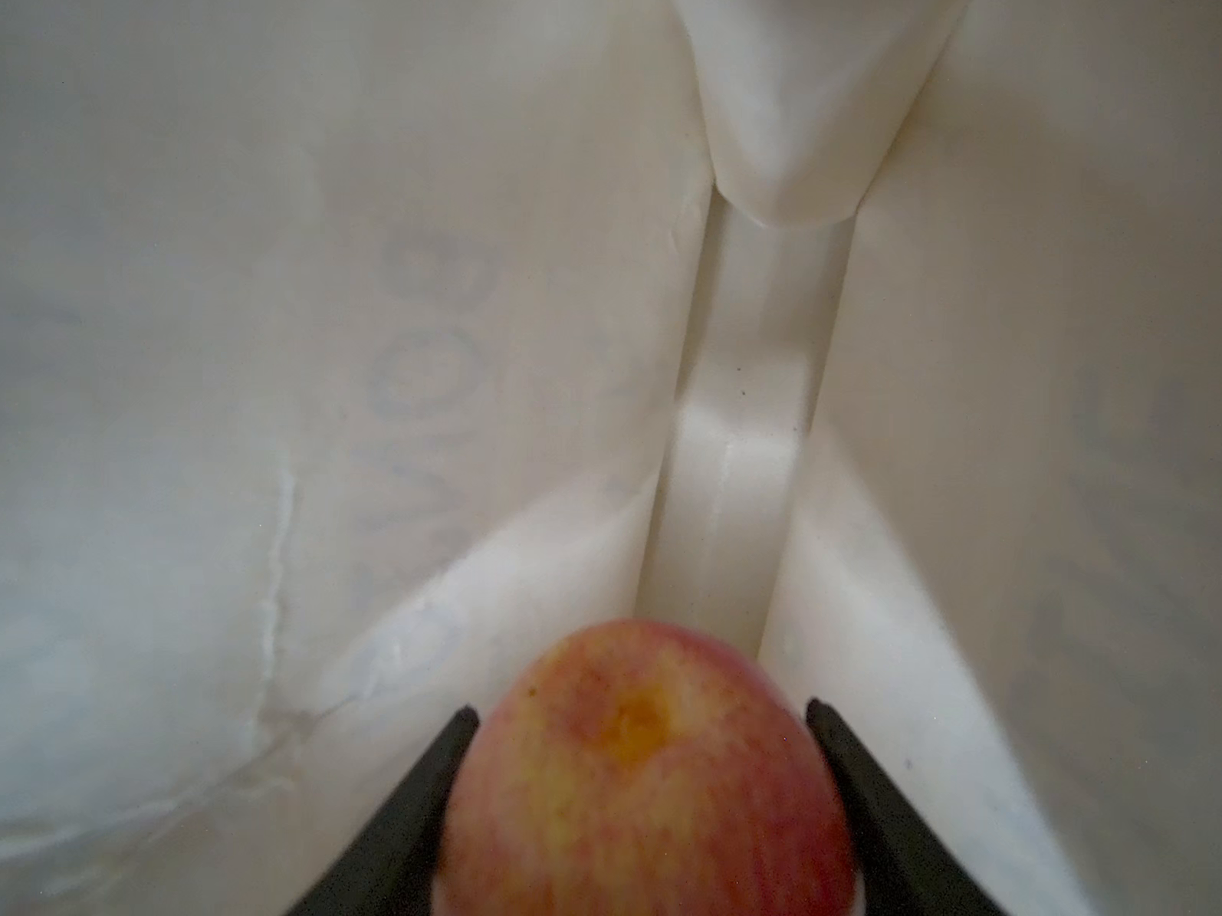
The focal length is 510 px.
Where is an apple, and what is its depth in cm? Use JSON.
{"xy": [645, 792], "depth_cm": 6.3}
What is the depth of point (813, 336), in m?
0.179
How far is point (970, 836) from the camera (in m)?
0.131
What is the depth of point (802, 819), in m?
0.064
